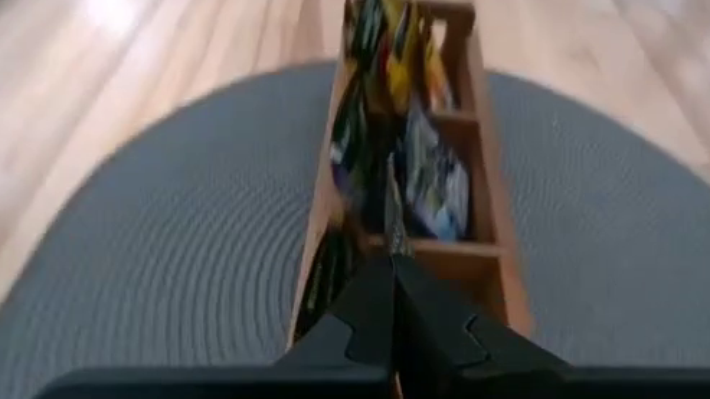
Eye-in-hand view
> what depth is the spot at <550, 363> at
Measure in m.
0.059m
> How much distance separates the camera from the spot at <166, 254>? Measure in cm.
21.8cm
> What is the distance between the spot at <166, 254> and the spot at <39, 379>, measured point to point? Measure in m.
0.068m
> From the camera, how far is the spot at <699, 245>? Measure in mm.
241mm
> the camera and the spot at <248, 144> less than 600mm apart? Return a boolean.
true
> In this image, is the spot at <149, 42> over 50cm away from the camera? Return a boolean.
false
